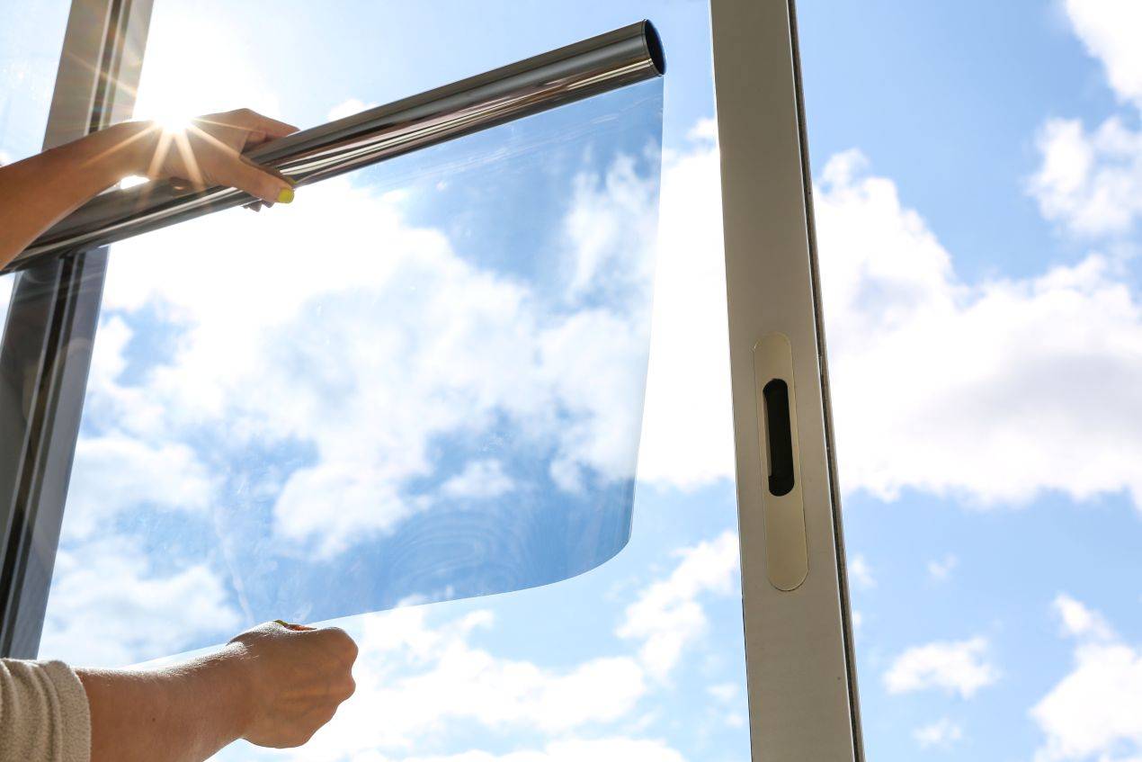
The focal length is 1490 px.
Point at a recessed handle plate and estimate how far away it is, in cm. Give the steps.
Location: (779, 462)
Opposite edges: (772, 335), (788, 588)
Apparent size = sqrt((788 - 772)^2 + (588 - 335)^2) = 254 px
Real size ≈ 15.9 cm
Distance from the camera = focal length * real size / apparent size = 1490 * 15.9 / 254 = 93.3 cm
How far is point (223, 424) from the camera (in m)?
1.074
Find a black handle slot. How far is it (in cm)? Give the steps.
Location: (779, 436)
Opposite edges: (775, 378), (781, 495)
Apparent size = sqrt((781 - 775)^2 + (495 - 378)^2) = 117 px
Real size ≈ 7.4 cm
Distance from the camera = focal length * real size / apparent size = 1490 * 7.4 / 117 = 94.2 cm
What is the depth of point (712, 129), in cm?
105.1
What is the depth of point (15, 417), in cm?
115.7
